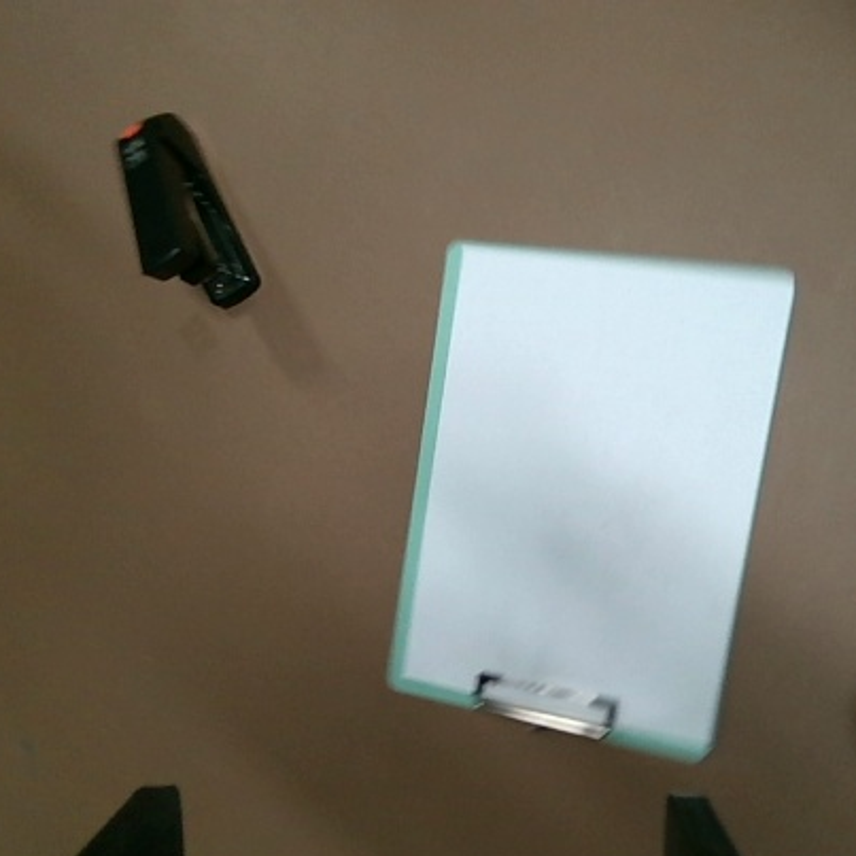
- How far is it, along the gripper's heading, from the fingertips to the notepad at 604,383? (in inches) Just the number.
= 14.9
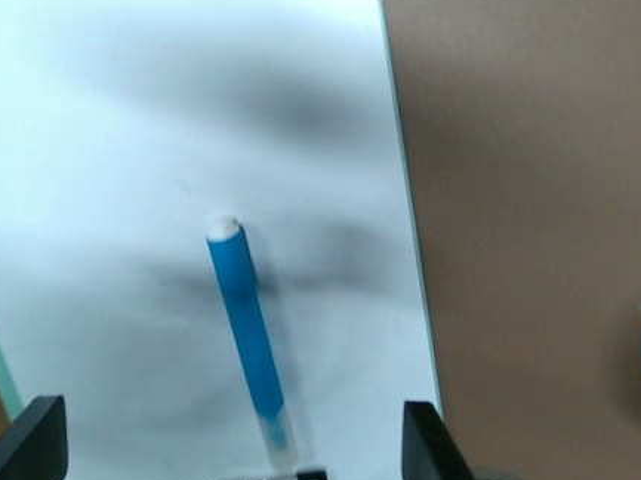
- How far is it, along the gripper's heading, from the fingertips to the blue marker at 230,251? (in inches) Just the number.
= 3.6
